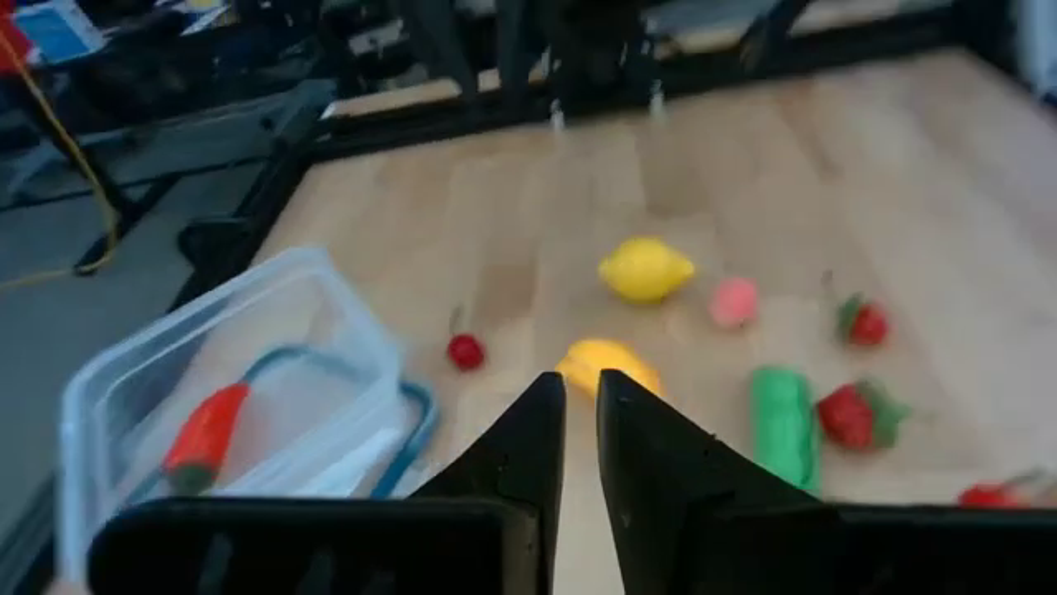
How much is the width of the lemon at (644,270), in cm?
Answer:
That'd be about 5 cm.
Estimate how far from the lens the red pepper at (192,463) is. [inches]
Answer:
The depth is 12 in.
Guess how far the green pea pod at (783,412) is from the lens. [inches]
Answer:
Its depth is about 11 in.
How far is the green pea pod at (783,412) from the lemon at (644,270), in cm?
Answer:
approx 13 cm
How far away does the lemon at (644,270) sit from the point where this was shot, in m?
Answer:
Looks like 0.35 m.
